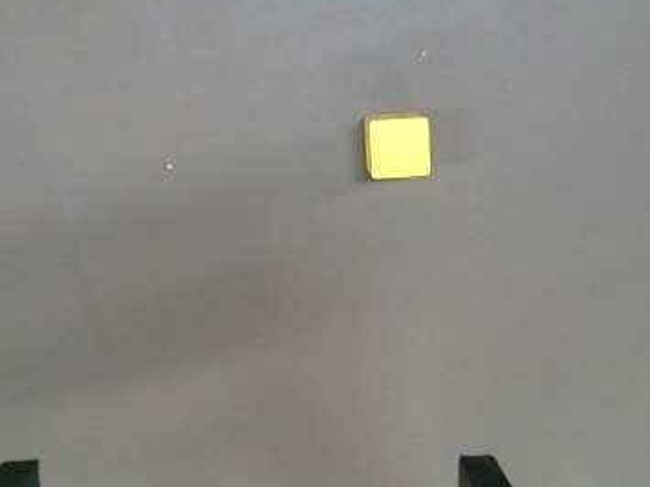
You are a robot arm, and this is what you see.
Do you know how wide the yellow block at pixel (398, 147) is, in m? approximately 0.056 m
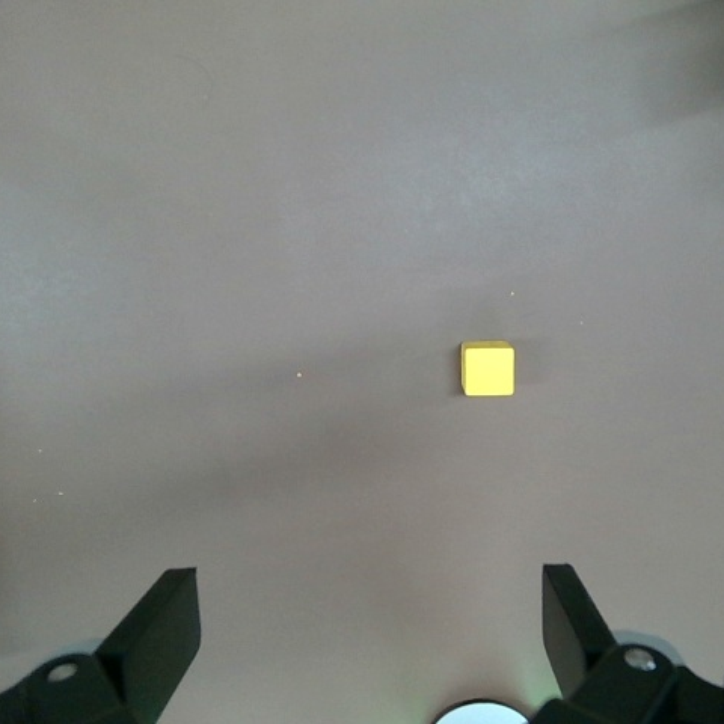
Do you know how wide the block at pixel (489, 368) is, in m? approximately 0.055 m
